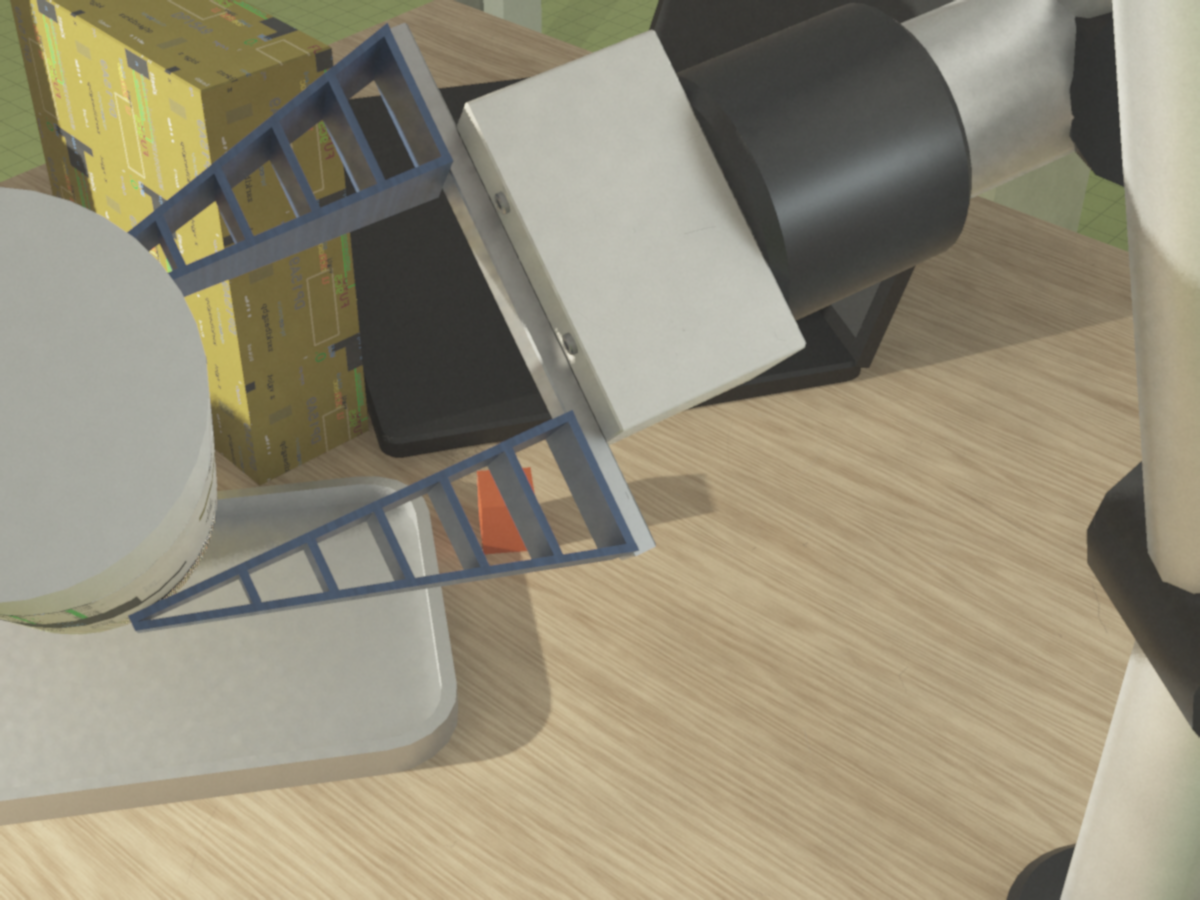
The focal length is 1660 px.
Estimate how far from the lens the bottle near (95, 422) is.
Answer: 9.3 in
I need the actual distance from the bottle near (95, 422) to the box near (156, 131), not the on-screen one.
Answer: 18.6 in
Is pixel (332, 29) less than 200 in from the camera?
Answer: yes
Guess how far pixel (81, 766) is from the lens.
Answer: 24.4 in
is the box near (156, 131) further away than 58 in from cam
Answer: no
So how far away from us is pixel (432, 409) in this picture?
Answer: 30.8 in
